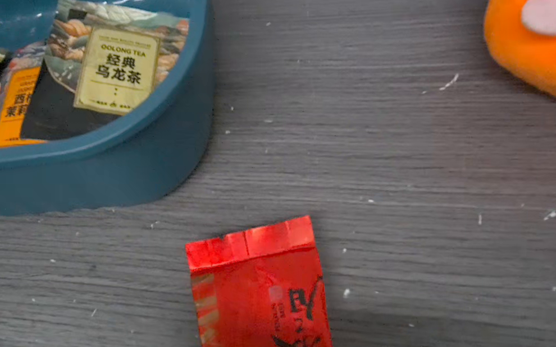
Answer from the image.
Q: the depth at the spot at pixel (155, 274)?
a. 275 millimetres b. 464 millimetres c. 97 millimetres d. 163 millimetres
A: d. 163 millimetres
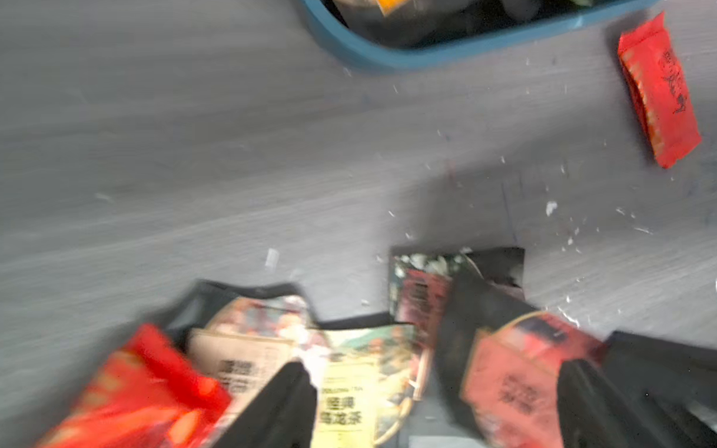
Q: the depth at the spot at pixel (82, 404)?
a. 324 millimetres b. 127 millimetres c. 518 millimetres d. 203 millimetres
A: d. 203 millimetres
